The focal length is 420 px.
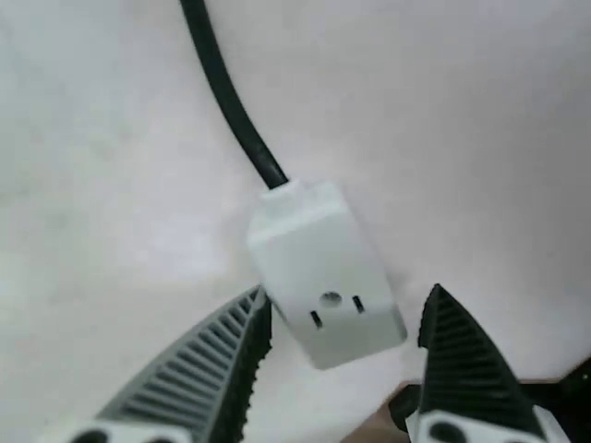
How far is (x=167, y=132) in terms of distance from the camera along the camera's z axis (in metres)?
0.11

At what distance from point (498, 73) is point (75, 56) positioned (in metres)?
0.10

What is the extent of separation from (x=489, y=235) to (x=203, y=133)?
8.7 centimetres

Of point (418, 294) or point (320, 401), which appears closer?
point (418, 294)

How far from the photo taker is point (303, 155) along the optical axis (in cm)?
11.2

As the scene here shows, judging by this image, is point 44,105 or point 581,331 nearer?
point 44,105

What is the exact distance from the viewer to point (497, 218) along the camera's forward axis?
0.12 m

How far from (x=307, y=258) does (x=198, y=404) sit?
0.04 metres

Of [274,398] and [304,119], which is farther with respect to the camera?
[274,398]

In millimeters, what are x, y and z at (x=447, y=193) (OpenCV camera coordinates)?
(43, -8, 117)

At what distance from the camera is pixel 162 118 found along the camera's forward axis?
0.350 ft

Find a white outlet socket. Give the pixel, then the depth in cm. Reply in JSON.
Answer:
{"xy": [324, 273], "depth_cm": 11.1}

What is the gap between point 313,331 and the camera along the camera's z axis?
119 mm

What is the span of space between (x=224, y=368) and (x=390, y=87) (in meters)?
0.08

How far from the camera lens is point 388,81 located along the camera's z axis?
0.339 feet

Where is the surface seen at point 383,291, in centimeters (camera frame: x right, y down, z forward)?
(2.4, 1.9, 11.4)

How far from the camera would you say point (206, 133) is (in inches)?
4.28

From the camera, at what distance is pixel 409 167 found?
11.4 centimetres
